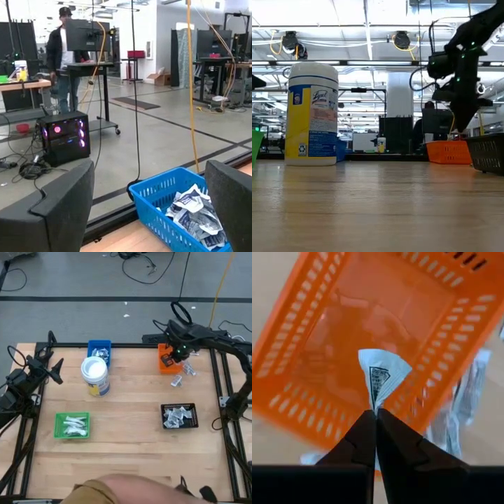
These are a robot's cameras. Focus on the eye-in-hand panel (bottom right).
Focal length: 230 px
From where the picture was taken, the small white packet at (382, 378) is about 12 cm away.
The estimated depth of pixel (500, 443) from the camera is 21 cm.
The estimated depth of the orange tray at (336, 343) from the camera is 18 cm.
Of pixel (323, 433) and pixel (424, 335), the one farther from the camera is pixel (424, 335).
The estimated depth of pixel (442, 265) from the camera is 16 cm.
Of pixel (275, 283) and pixel (427, 422), the one nearer the lens is pixel (427, 422).
The camera is separated from pixel (350, 364) by 18 cm.
